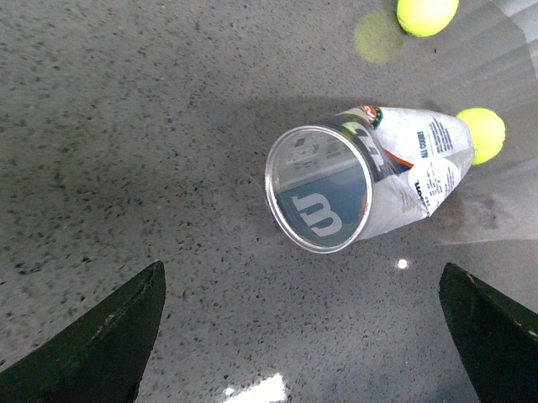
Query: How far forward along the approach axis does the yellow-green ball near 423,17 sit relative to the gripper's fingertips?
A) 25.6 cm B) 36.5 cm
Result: B)
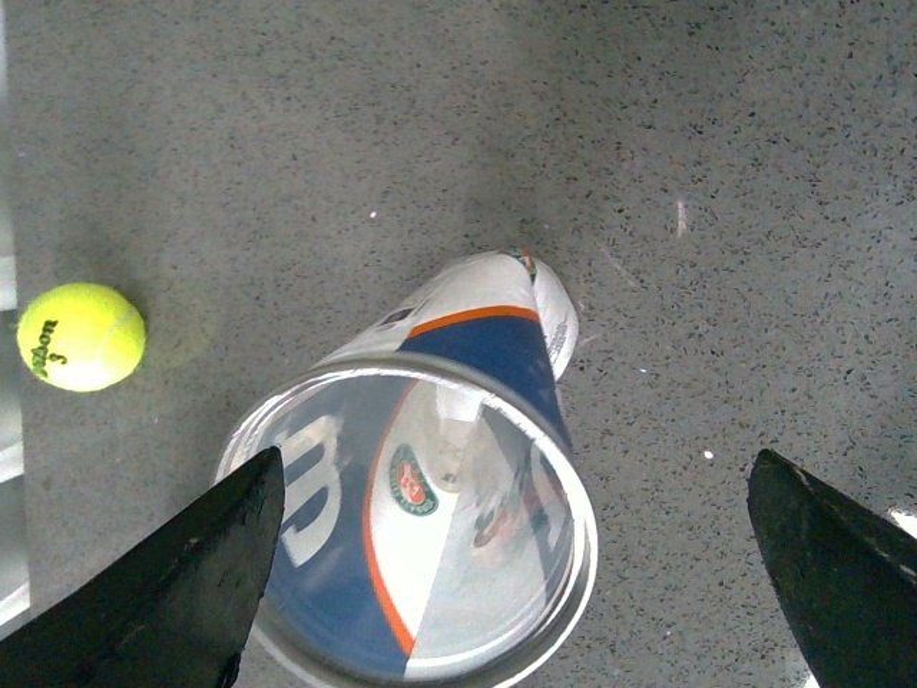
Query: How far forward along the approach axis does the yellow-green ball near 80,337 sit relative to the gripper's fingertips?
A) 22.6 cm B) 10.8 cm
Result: A)
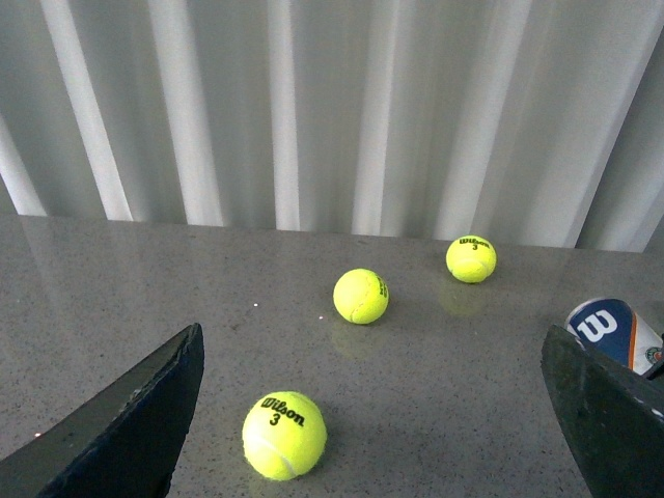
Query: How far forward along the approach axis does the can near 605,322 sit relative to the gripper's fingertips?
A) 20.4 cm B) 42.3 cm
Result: A)
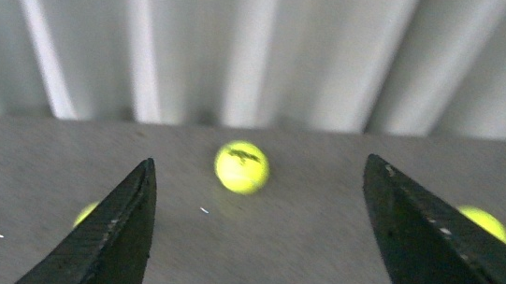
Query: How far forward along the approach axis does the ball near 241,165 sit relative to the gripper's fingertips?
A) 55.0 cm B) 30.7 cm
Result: B)
